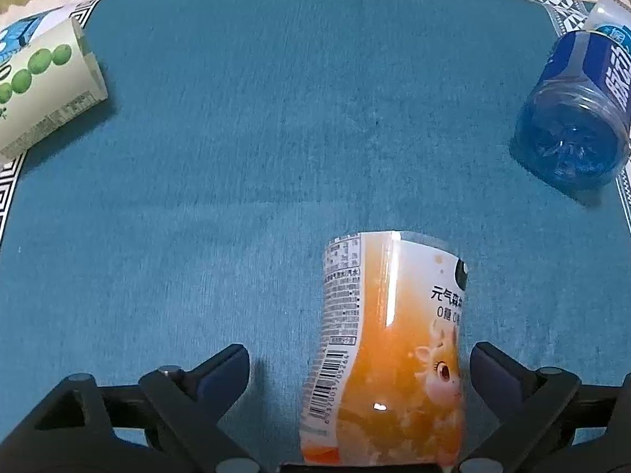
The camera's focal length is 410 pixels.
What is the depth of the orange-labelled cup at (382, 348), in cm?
14.1
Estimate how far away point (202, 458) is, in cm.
6.3
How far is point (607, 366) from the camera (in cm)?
19.1
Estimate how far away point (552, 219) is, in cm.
21.7
